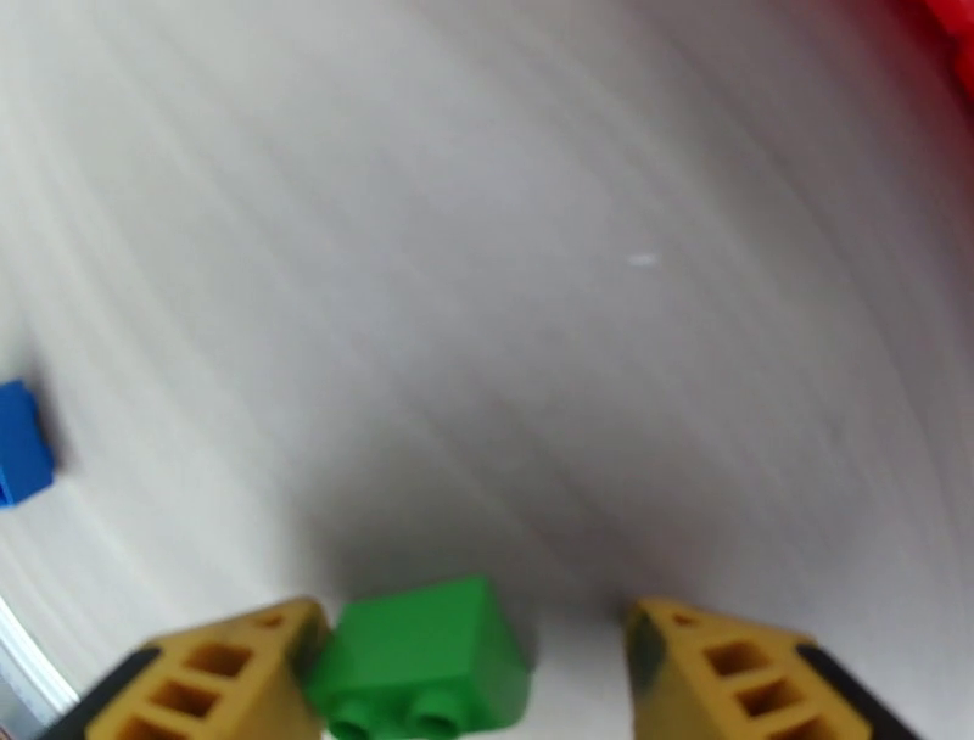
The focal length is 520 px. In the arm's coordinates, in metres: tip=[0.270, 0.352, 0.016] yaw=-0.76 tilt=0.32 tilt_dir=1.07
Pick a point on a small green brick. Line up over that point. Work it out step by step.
Small green brick: at (427, 663)
Spot straight below the gripper: (494, 626)
Error right in the image ≈ -0.010 m
Error up in the image ≈ 0.004 m
Image right, in the arm's axes = (cos(yaw), sin(yaw)) = (cos(-0.76), sin(-0.76)) = (0.725, -0.689)
Image up, in the arm's axes = (-sin(yaw), cos(yaw)) = (0.689, 0.725)
Move = error right × image right + error up × image up = -0.010 × (0.725, -0.689) + 0.004 × (0.689, 0.725) = (-0.004, 0.010) m
Target = tip + move = (0.270, 0.352) + (-0.004, 0.010) = (0.266, 0.362) m
Length of the move = √((-0.004)² + 0.010²) = 0.011 m
Lined up already (within 0.02 m)? 0.011 < 0.02, so yes
